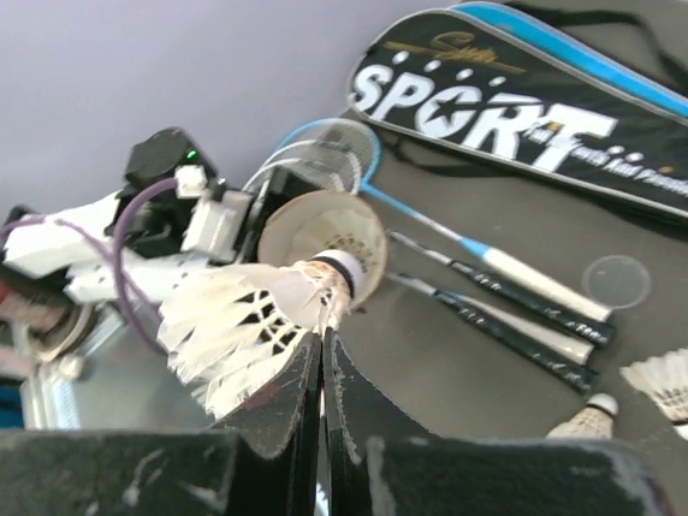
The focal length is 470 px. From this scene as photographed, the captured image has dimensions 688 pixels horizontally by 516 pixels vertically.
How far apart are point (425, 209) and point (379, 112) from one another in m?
0.214

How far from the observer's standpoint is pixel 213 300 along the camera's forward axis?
0.166m

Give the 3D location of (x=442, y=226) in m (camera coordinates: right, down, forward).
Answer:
(0.141, -0.045, 0.683)

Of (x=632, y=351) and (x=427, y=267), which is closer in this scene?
(x=632, y=351)

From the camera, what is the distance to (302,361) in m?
0.110

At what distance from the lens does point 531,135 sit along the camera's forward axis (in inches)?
25.71

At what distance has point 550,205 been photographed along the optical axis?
62.8cm

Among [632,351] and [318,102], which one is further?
[318,102]

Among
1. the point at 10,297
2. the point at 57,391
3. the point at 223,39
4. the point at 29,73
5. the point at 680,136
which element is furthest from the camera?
the point at 57,391

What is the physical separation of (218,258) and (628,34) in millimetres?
680

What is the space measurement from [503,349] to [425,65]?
19.95 inches

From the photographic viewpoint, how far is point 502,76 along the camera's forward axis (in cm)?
72.3

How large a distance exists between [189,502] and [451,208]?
691 mm

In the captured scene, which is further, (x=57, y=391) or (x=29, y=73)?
(x=57, y=391)

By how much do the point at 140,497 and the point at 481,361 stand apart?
0.586m

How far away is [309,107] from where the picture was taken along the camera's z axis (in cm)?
92.5

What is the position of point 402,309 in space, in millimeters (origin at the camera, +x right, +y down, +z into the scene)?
(81, 72, 659)

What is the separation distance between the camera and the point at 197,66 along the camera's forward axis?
77.2cm

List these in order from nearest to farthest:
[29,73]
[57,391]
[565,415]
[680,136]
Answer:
1. [565,415]
2. [680,136]
3. [29,73]
4. [57,391]

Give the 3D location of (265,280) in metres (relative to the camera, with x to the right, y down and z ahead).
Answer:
(-0.027, 0.008, 0.164)

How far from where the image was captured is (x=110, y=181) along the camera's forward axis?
80.5cm

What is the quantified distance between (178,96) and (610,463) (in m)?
0.854

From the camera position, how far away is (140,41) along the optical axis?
706 millimetres
